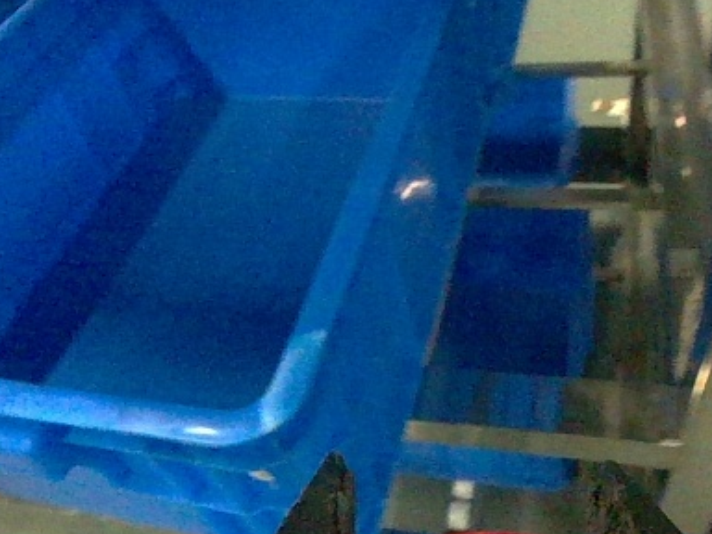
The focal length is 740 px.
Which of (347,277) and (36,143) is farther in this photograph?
(36,143)

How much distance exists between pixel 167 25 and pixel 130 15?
3.7 centimetres

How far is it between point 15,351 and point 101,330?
0.060 m

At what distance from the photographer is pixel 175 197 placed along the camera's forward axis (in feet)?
2.082

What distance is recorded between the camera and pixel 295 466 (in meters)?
0.303

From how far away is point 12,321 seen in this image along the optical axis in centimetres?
55.5

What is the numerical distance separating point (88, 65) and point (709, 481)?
548 mm

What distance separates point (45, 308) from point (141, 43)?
25.0 cm

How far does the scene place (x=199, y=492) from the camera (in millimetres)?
328

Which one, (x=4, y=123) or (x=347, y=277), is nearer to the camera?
(x=347, y=277)

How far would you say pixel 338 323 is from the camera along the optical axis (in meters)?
0.307

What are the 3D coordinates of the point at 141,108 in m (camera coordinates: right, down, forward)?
(-0.192, -0.142, 0.677)

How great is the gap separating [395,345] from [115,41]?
0.398 metres

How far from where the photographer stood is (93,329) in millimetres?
549

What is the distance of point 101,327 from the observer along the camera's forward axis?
0.550m

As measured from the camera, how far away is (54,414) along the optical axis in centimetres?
29.0

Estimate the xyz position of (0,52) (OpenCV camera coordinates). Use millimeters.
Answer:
(-248, -150, 531)

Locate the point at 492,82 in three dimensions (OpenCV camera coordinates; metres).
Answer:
(0.119, -0.161, 0.639)

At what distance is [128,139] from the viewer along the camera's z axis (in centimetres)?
66.6
